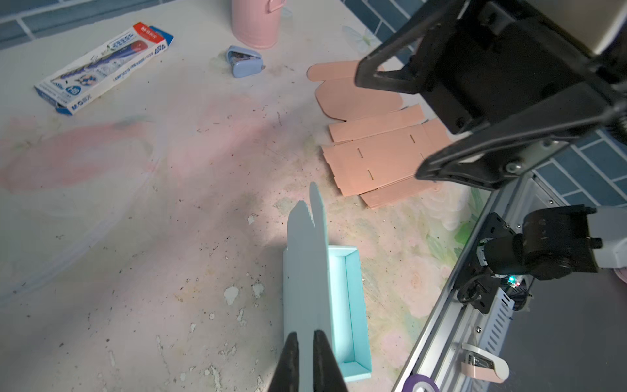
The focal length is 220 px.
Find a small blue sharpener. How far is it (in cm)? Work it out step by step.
Location: (245, 60)
Endpoints: (230, 64), (259, 54)
Size in pixels = √((259 - 230)² + (64 - 54)²) = 31 px
True size ≈ 5.8 cm
Depth = focal length × true size / size in pixels = 220 × 5.8 / 31 = 41.2 cm
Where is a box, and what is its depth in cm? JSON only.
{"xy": [90, 75], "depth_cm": 31.9}
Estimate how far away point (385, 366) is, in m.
0.321
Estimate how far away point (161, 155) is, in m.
0.326
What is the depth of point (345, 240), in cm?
36.4
